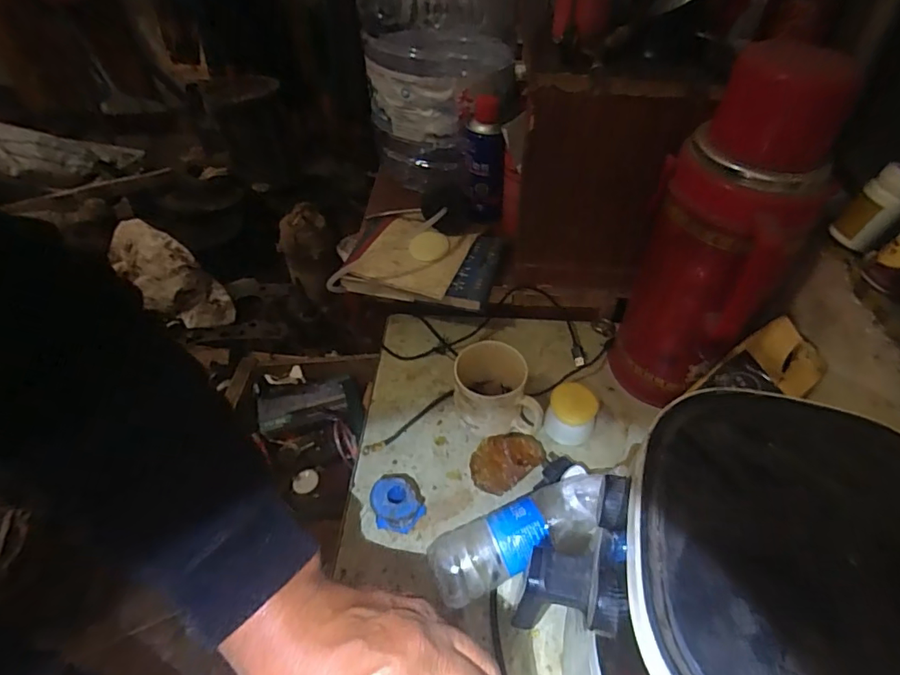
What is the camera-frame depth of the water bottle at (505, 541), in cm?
50.2
